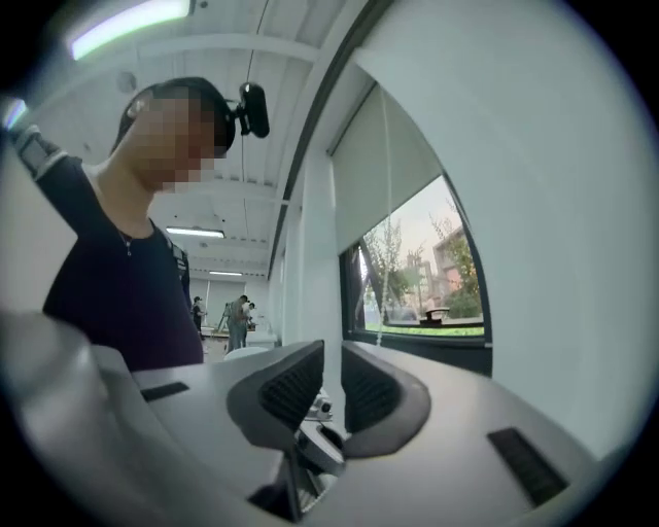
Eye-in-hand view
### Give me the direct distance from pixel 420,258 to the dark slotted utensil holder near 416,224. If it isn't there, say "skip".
skip

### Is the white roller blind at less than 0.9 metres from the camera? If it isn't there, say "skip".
yes

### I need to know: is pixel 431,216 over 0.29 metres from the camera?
yes

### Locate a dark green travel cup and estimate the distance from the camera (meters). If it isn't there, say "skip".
skip

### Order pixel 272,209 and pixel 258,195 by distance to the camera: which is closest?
pixel 258,195

